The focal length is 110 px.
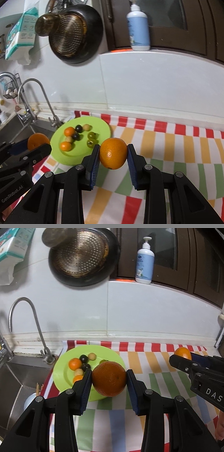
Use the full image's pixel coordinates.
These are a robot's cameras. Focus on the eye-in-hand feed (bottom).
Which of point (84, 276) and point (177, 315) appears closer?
point (84, 276)

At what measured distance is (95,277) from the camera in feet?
0.873

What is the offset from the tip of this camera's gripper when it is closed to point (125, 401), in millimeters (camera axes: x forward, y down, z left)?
(105, 113, -39)

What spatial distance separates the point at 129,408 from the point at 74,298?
368 mm

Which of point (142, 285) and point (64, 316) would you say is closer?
point (142, 285)

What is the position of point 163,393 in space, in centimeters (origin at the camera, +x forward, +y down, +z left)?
(24.7, 15.0, -14.6)

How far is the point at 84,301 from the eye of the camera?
0.335 m

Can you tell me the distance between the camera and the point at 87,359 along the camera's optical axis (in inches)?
12.92

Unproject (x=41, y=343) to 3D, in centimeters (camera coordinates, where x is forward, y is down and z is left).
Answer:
(39.7, 1.4, 31.5)

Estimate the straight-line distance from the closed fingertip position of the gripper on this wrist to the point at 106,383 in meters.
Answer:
0.033

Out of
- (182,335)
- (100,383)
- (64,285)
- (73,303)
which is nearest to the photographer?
(100,383)

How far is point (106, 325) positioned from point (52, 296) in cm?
23.3

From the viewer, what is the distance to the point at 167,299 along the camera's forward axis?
1.098 ft

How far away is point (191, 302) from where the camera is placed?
334 mm

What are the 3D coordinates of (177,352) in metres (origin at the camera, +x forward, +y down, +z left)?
(0.142, 0.018, -0.103)

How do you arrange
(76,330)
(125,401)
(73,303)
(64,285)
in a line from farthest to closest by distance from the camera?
(76,330) → (73,303) → (64,285) → (125,401)

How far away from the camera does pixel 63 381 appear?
0.256 m

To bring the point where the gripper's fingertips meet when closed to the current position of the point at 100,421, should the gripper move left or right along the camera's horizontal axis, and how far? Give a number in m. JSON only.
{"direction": "left", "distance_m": 0.020}

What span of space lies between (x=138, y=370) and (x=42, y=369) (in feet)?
1.128

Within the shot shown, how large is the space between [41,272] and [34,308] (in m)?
0.148

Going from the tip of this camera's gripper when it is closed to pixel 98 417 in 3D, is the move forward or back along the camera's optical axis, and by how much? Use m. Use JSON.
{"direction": "forward", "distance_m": 0.064}

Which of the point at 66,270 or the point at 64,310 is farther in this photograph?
the point at 64,310

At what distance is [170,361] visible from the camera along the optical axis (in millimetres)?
144

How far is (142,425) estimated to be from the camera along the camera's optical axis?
0.176 m

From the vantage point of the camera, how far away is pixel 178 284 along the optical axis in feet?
1.173

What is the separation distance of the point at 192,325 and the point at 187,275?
0.242 meters

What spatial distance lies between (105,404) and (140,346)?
26.4cm
